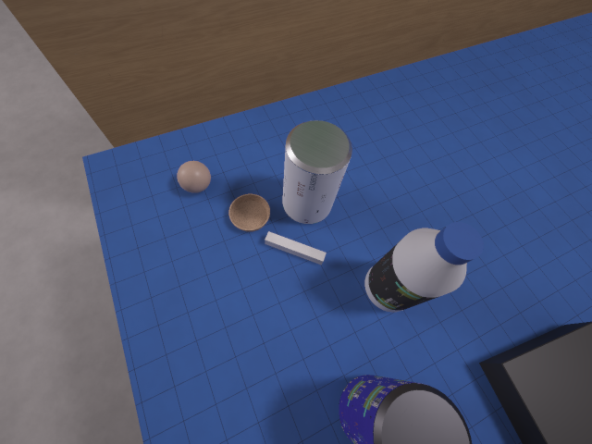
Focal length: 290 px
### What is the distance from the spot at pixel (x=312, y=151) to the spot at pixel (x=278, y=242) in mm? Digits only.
123

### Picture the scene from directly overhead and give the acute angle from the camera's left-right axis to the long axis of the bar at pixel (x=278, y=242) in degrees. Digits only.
20

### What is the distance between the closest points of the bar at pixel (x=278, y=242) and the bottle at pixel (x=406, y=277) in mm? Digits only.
55

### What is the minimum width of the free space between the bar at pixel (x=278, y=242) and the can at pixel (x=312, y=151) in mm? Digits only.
30

